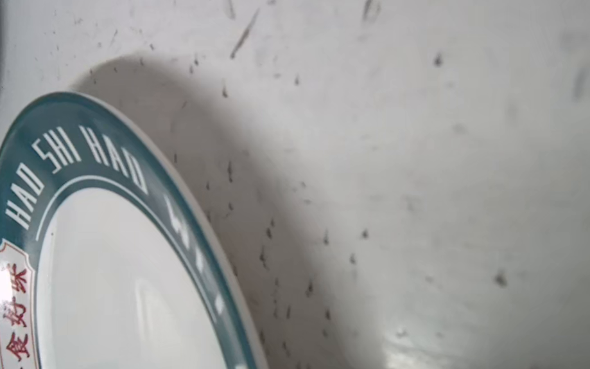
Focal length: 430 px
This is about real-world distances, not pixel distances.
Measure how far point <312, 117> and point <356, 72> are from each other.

Straight line: 0.012 m.

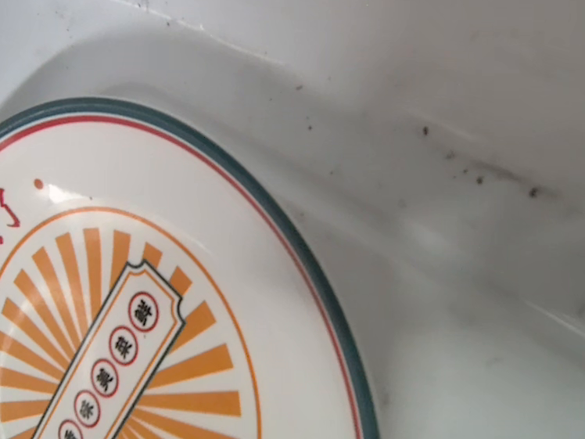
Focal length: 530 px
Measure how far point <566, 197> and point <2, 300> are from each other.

Straight line: 0.168 m.

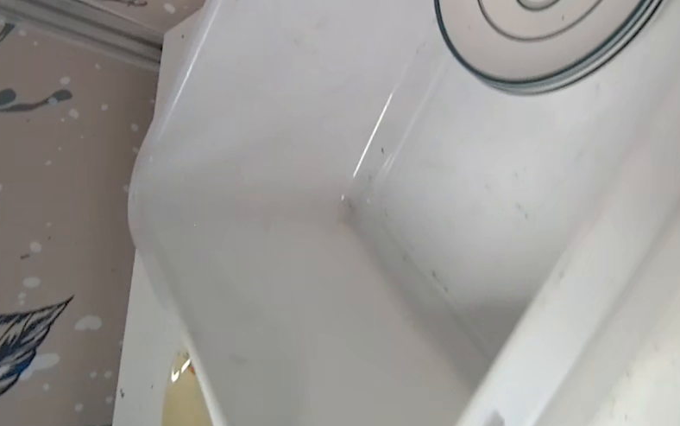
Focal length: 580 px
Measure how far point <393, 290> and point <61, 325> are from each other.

Straight line: 0.537 m.

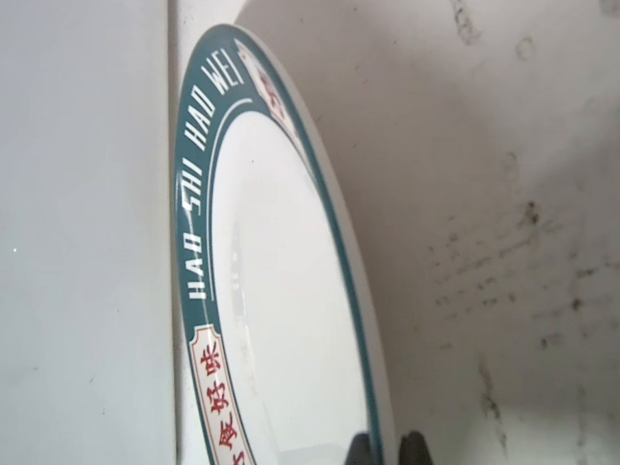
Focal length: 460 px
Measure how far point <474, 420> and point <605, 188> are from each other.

Straight line: 0.063 m.

